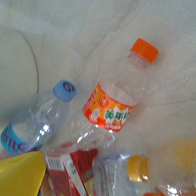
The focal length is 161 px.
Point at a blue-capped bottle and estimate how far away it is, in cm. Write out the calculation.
Location: (33, 122)
Opposite edges: (22, 109), (51, 138)
Span in the image = √((51 − 22)² + (138 − 109)²) = 41 px
True span ≈ 7.1 cm
Distance from the camera = focal length × true span ÷ span in the image = 161 × 7.1 ÷ 41 = 27.9 cm
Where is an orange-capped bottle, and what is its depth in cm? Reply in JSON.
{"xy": [115, 102], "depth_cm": 18.0}
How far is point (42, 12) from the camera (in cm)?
29.7
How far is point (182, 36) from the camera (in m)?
0.188
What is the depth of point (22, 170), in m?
0.074
